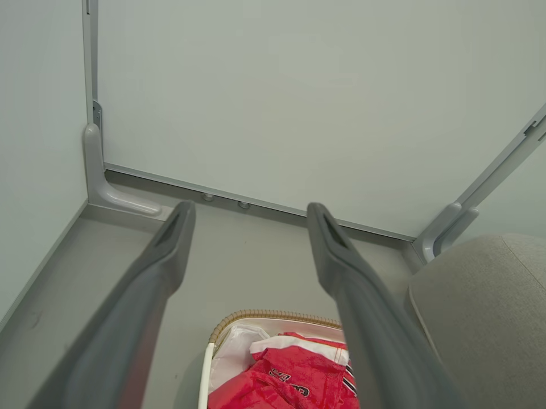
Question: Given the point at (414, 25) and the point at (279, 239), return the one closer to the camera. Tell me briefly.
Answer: The point at (414, 25) sits closer.

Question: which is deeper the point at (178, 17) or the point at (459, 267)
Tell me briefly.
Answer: The point at (459, 267), I'd say.

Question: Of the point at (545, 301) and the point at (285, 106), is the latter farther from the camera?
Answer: yes

